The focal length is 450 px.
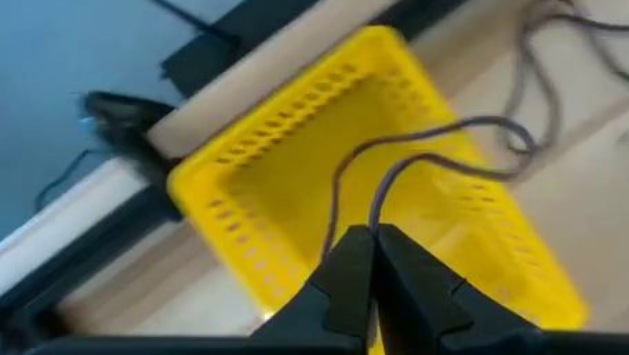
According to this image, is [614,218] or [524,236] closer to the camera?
[524,236]

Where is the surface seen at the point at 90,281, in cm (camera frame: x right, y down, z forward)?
(-12.8, 5.9, 26.0)

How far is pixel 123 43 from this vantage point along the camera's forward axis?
1072 mm

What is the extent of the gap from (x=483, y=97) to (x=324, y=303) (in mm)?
197

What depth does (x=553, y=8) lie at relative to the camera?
0.225m

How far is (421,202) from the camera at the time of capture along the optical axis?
0.779 ft

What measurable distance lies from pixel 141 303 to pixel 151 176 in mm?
86

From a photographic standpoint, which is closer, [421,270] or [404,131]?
[421,270]

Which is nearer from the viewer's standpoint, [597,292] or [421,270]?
[421,270]

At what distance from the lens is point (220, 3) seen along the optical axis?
1.043 meters

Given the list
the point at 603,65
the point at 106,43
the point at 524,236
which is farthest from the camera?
the point at 106,43

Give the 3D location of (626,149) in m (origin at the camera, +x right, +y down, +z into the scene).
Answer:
(0.165, -0.015, 0.227)

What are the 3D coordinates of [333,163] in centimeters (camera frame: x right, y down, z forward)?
(1.0, -0.8, 24.0)

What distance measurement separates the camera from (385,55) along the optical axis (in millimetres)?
192

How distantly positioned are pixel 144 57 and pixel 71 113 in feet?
0.746

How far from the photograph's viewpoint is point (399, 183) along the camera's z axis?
0.782 feet

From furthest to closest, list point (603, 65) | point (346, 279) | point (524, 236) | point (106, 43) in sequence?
point (106, 43) > point (603, 65) > point (524, 236) > point (346, 279)

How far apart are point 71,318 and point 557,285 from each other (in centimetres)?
25.7

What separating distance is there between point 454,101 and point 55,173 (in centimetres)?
112.5

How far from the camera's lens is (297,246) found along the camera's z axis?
0.805 feet

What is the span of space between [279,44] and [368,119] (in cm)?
6.3

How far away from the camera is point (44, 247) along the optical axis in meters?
0.257

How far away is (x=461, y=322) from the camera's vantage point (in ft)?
0.199
